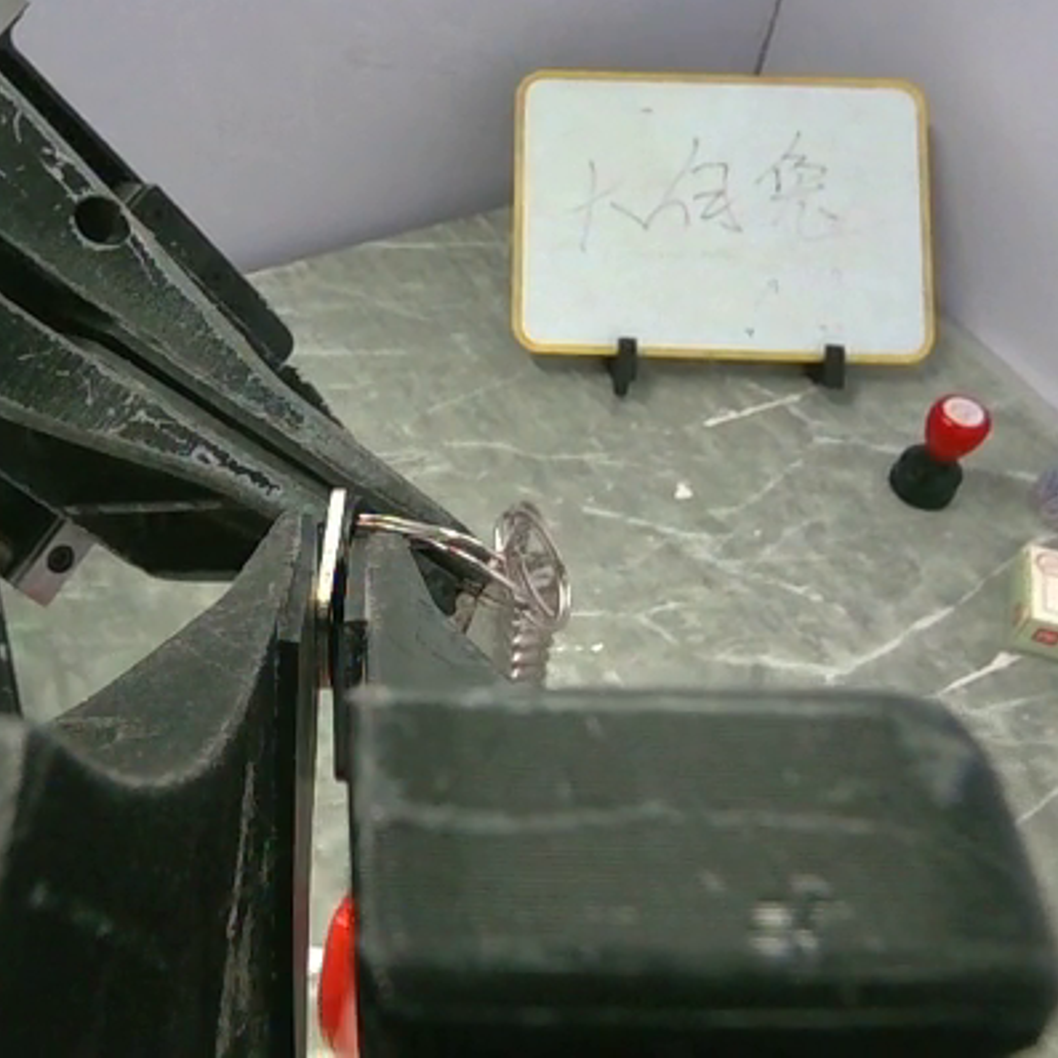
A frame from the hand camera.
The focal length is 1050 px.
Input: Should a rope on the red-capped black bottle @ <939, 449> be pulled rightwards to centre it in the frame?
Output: no
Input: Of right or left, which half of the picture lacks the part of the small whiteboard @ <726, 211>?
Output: left
